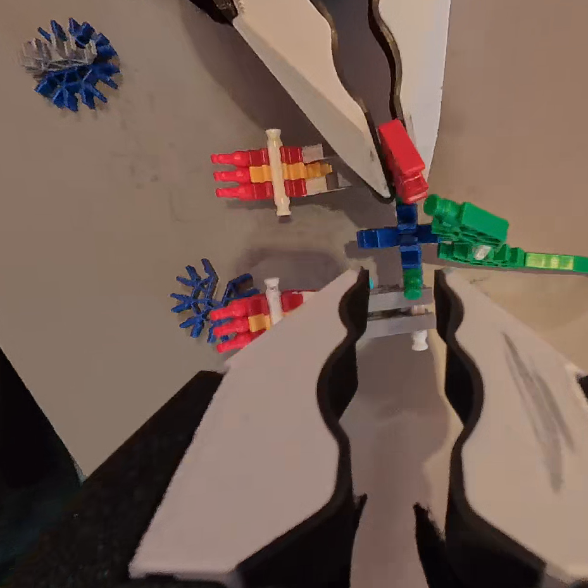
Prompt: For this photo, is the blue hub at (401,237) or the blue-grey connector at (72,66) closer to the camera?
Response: The blue hub

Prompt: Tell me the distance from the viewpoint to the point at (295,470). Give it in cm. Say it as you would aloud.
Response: Eight centimetres

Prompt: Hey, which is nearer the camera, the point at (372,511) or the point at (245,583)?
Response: The point at (245,583)

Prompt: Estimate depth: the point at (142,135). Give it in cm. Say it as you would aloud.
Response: Twenty-six centimetres

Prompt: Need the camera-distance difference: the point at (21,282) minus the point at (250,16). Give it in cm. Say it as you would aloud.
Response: Eleven centimetres

